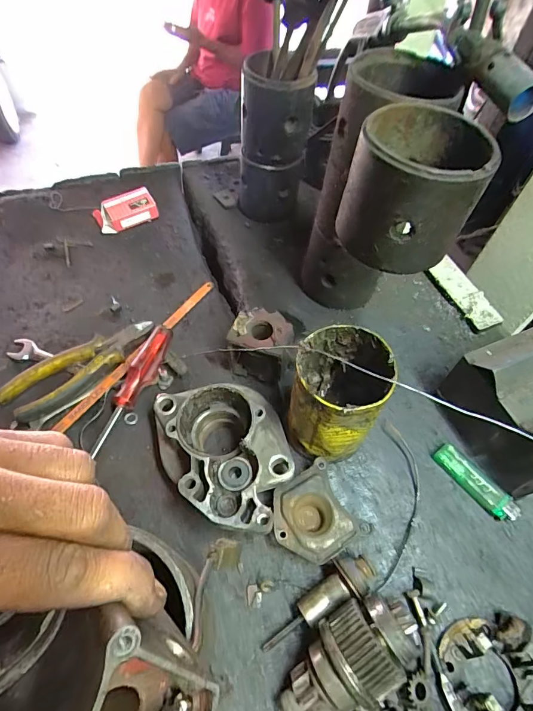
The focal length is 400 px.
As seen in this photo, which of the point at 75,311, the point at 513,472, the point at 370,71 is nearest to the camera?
the point at 370,71

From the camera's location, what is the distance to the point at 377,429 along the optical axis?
0.384 metres

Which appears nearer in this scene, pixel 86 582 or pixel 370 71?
pixel 86 582

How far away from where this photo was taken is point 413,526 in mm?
338

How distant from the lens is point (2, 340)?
432mm

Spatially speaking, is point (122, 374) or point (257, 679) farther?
point (122, 374)

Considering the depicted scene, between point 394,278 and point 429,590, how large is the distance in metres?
0.338

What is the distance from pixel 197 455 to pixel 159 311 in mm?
209

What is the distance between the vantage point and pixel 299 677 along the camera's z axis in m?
0.262

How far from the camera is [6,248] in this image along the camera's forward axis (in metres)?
0.514

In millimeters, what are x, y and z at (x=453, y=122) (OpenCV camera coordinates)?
(130, -162, 277)

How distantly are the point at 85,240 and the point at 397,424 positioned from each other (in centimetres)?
44.7

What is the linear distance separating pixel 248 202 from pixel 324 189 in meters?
0.179

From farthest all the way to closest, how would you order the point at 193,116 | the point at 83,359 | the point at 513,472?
the point at 193,116, the point at 83,359, the point at 513,472

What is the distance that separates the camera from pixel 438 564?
324mm

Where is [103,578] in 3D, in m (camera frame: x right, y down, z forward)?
(-0.058, 0.079, 0.142)

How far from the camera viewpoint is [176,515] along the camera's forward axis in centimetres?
34.1

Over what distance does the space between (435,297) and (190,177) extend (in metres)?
0.379

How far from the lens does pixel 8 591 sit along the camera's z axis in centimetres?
12.4

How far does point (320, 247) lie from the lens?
0.416m

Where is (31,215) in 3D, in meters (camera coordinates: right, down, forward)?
(-0.321, -0.191, 0.544)

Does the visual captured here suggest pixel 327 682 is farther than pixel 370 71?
No

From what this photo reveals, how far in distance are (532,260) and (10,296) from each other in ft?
2.200
